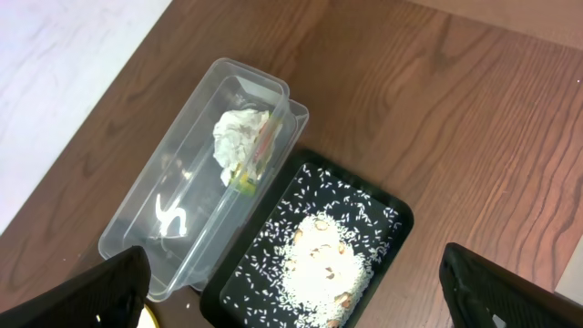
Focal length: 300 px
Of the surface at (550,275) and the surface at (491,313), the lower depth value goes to the surface at (491,313).
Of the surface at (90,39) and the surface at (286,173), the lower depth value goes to the surface at (286,173).
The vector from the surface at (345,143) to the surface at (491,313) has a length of 38.5 centimetres.
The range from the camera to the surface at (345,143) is 45.1 centimetres.
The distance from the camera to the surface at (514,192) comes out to 37.4 centimetres.
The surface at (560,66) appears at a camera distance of 40.2 centimetres.
